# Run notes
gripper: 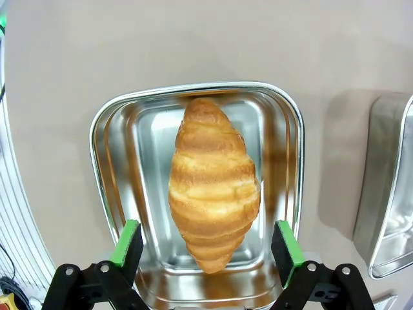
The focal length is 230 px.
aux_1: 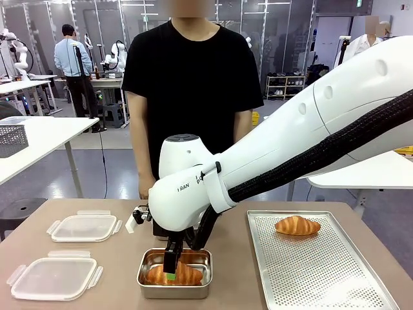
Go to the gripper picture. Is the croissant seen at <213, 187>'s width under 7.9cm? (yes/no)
Yes.

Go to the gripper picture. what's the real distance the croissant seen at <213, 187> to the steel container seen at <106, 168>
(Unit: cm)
7.2cm.

